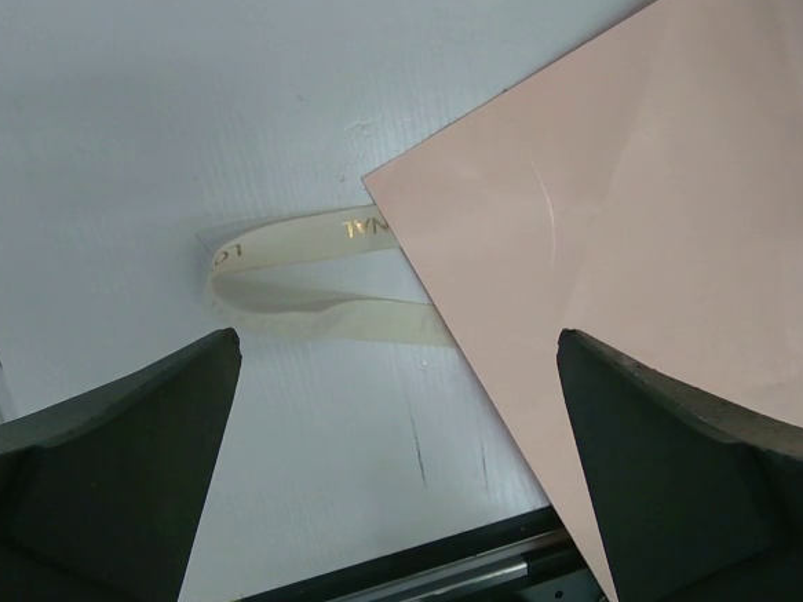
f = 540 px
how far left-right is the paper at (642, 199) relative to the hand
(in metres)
right: 0.15 metres

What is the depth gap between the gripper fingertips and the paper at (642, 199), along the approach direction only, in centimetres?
16 centimetres

